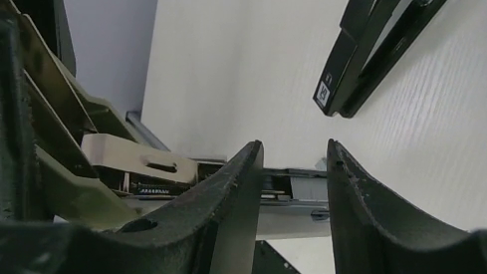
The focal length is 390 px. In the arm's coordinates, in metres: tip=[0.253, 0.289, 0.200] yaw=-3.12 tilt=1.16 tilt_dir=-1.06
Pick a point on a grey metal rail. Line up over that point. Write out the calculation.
Grey metal rail: at (294, 205)
Where the gripper would land: (485, 139)
Gap right in the image: about -0.005 m
Gap up in the image: about -0.023 m
Image right, in the arm's axes = (cos(yaw), sin(yaw)) = (cos(-3.12), sin(-3.12)) = (-1.000, -0.022)
Image up, in the arm's axes = (-sin(yaw), cos(yaw)) = (0.022, -1.000)
Move = gap right * image right + gap up * image up = -0.005 * (-1.000, -0.022) + (-0.023) * (0.022, -1.000) = (0.004, 0.023) m
New position = tip + move = (0.253, 0.289) + (0.004, 0.023) = (0.257, 0.312) m
Length of the move = sqrt(0.004^2 + 0.023^2) = 0.023 m
Already lined up (within 0.02 m)? 0.023 >= 0.02, so no
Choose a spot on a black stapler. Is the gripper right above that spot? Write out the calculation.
Black stapler: at (381, 36)
Where the gripper would land: (485, 139)
Gap right in the image: about -0.070 m
Gap up in the image: about 0.082 m
Image right, in the arm's axes = (cos(yaw), sin(yaw)) = (cos(-3.12), sin(-3.12)) = (-1.000, -0.022)
Image up, in the arm's axes = (-sin(yaw), cos(yaw)) = (0.022, -1.000)
Move = gap right * image right + gap up * image up = -0.070 * (-1.000, -0.022) + 0.082 * (0.022, -1.000) = (0.072, -0.080) m
New position = tip + move = (0.253, 0.289) + (0.072, -0.080) = (0.325, 0.209) m
Length of the move = sqrt(0.072^2 + (-0.080)^2) = 0.108 m
Lined up (within 0.02 m)? 0.108 >= 0.02, so no
